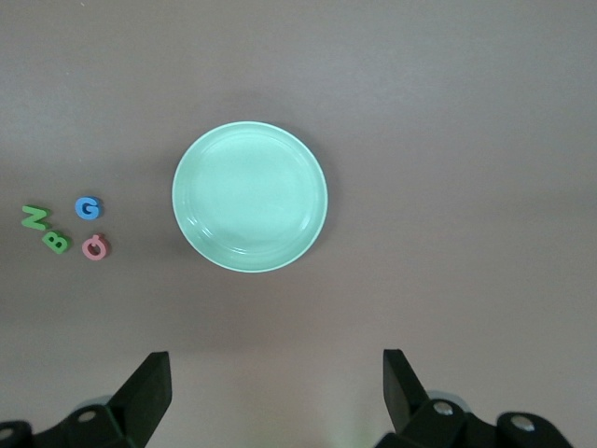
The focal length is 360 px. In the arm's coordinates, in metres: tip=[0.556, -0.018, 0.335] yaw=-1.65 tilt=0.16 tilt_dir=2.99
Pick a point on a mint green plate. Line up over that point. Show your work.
Mint green plate: at (249, 191)
Where the gripper would land: (292, 200)
Offset right in the picture ≈ -0.058 m
Offset up in the picture ≈ 0.012 m
Picture right, in the arm's axes = (cos(yaw), sin(yaw)) = (cos(-1.65), sin(-1.65)) = (-0.079, -0.997)
Picture up, in the arm's axes = (-sin(yaw), cos(yaw)) = (0.997, -0.079)
Move = offset right × picture right + offset up × picture up = -0.058 × (-0.079, -0.997) + 0.012 × (0.997, -0.079) = (0.017, 0.057) m
Target = tip + move = (0.556, -0.018) + (0.017, 0.057) = (0.573, 0.039) m
Distance to move = √(0.017² + 0.057²) = 0.059 m
Already lined up (within 0.02 m)? 0.059 ≥ 0.02, so no
